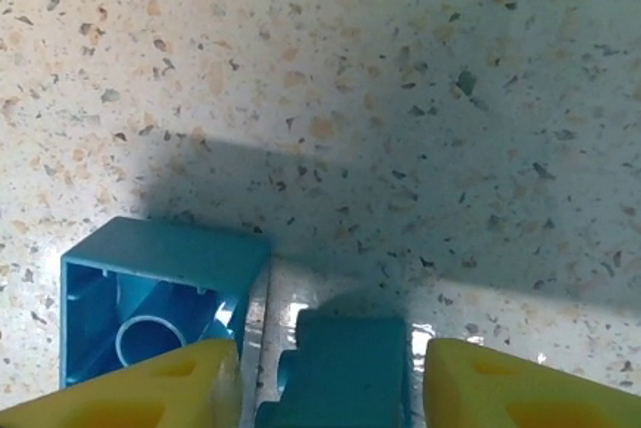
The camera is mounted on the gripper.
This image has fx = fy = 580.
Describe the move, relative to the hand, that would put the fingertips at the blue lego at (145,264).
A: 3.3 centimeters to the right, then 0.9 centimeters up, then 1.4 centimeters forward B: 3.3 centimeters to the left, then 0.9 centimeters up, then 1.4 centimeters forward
B
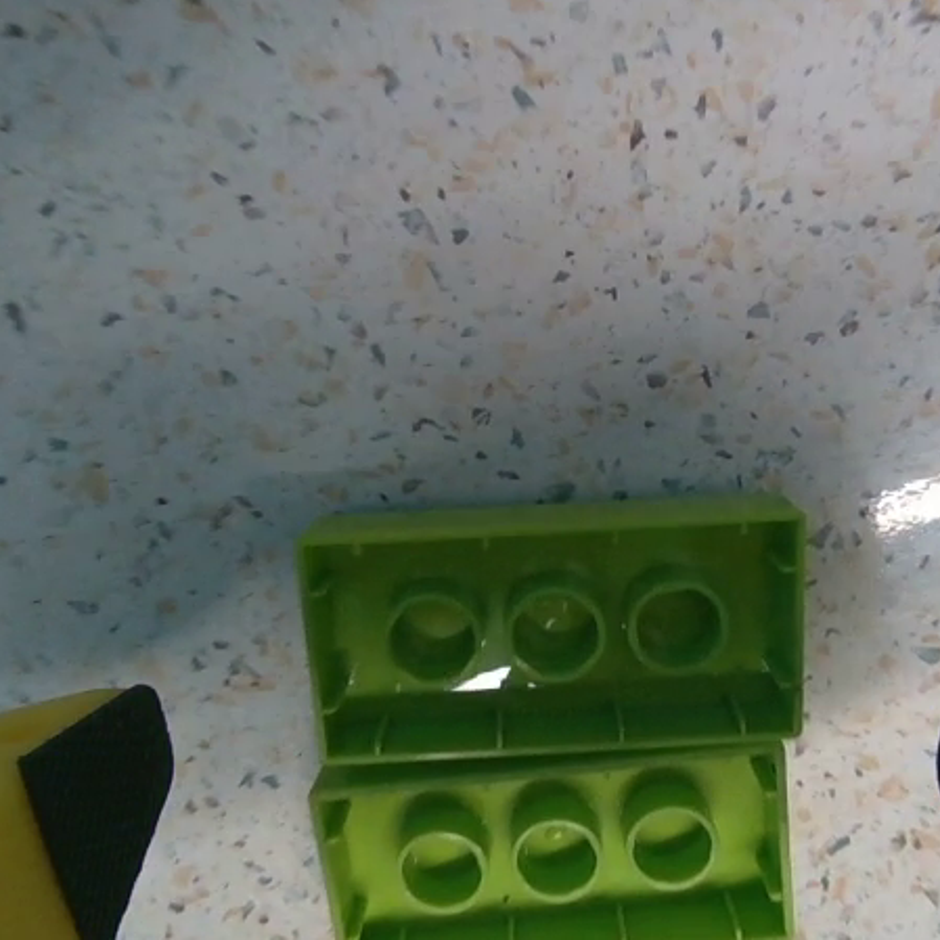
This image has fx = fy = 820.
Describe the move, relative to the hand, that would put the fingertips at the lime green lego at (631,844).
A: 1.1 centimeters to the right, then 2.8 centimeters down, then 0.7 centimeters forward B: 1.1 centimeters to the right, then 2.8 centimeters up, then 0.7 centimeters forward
A
